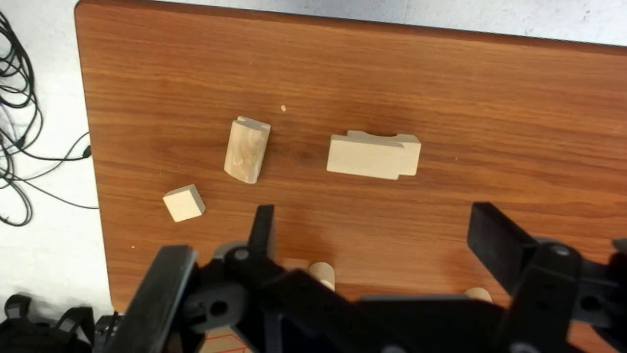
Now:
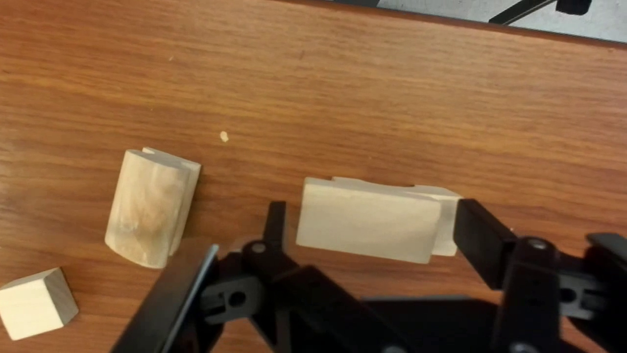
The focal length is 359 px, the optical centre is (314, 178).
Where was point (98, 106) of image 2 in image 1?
[209, 92]
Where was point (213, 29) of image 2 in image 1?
[275, 44]
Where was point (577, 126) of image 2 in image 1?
[500, 96]
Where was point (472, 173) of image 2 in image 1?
[433, 126]
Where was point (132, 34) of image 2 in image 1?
[227, 49]
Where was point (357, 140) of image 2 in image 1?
[363, 108]
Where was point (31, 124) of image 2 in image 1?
[172, 104]
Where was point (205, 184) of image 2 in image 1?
[273, 136]
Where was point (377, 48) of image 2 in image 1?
[375, 52]
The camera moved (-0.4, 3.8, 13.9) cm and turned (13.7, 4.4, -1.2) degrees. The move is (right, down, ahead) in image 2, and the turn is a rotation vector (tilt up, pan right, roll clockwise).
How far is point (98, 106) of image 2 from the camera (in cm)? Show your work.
Same point in image 1: (209, 92)
Lens distortion: small
Corrected for the turn = (209, 92) rotated by (-13.7, -4.4, 1.2) degrees = (183, 176)
Shift in x = 183 - 98 = 85 px
Pixels from centre = 183 - 314 = -131 px
Depth = (focal length * move right - pixels from centre * move ahead) / shift = (359 * (-0.4) - (-131) * 13.9) / 85 = (-143.6 - (-1820.9)) / 85 = 1677.3 / 85 = 19.7 cm
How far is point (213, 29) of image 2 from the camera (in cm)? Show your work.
Same point in image 1: (275, 44)
Lens distortion: small
Corrected for the turn = (275, 44) rotated by (-13.7, -4.4, 1.2) degrees = (252, 134)
Shift in y = 134 - 29 = 105 px
Pixels from centre = 134 - 178 = -44 px
Depth = (focal length * move down - pixels from centre * move ahead) / shift = (359 * 3.8 - (-44) * 13.9) / 105 = (1364.2 - (-611.6)) / 105 = 1975.8 / 105 = 18.8 cm
